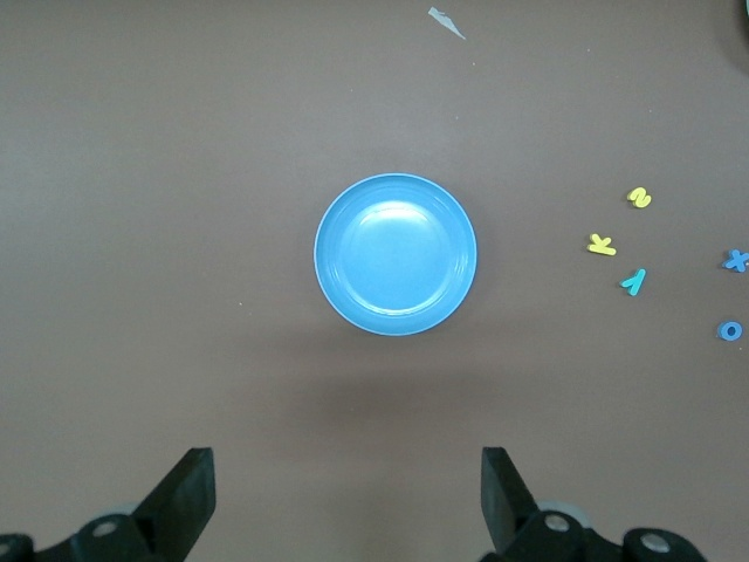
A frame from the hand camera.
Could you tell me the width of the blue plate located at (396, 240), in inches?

7.7

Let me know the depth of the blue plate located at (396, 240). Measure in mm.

566

